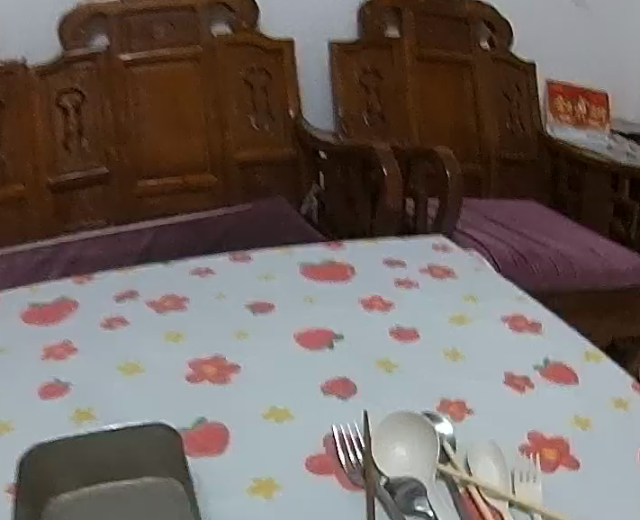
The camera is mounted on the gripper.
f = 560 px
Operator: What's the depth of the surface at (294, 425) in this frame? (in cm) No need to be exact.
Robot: It's about 46 cm away.
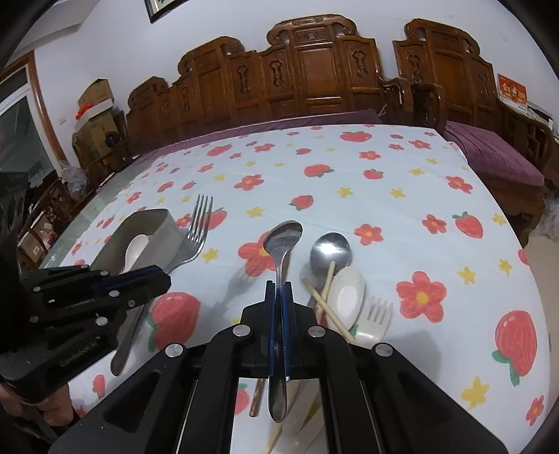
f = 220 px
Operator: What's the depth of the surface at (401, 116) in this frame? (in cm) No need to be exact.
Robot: It's about 53 cm away.
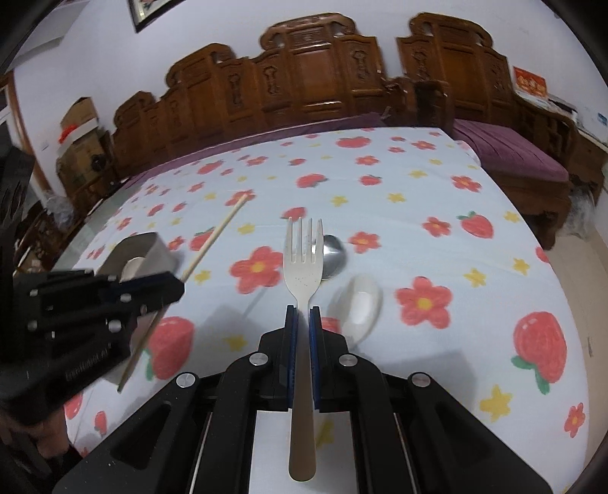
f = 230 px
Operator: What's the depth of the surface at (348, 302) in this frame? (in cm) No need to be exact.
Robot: It's about 21 cm away.
